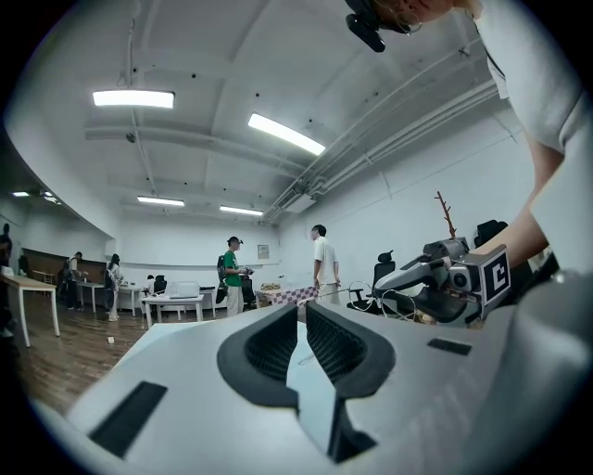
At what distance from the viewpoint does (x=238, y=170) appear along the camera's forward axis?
306.5 cm

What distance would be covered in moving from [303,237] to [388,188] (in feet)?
9.087

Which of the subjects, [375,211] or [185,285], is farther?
[375,211]

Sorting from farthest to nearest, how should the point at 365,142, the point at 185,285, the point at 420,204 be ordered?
the point at 365,142, the point at 420,204, the point at 185,285

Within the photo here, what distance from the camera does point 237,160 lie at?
2688 mm

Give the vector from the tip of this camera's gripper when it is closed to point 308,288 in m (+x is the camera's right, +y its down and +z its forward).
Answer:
(0.160, 0.902, 2.312)

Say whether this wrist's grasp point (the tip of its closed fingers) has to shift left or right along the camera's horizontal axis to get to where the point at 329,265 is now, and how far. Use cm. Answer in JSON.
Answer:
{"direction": "right", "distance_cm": 43.6}

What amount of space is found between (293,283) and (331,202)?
2.301 meters

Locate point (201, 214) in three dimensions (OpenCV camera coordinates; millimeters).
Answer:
(-3004, -626, 3806)

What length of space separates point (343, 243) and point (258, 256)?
10.053 ft

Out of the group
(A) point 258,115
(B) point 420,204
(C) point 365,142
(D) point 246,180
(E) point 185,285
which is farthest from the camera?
(D) point 246,180

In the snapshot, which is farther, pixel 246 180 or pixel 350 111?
pixel 246 180

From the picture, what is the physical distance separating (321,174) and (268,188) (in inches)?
61.40

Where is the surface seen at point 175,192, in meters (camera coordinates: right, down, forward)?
(-3.154, -1.090, 2.826)

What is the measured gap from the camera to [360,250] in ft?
9.451

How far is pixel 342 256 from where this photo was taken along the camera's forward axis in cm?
323.8

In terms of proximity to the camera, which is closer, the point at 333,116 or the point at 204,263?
the point at 333,116

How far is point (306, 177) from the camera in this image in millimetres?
3507

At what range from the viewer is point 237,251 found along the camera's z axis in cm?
447.7

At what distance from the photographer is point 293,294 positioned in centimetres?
220.1

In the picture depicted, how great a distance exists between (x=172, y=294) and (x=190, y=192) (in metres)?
2.745

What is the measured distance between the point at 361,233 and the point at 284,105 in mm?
2899

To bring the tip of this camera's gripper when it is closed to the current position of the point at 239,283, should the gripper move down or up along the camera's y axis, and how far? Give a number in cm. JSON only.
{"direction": "down", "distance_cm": 87.3}

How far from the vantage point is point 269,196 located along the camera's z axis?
424.2 cm

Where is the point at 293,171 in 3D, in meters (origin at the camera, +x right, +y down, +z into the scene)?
(-0.139, -1.624, 3.376)

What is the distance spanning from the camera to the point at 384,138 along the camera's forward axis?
2311mm

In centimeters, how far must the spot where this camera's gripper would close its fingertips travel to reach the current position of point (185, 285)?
229.8
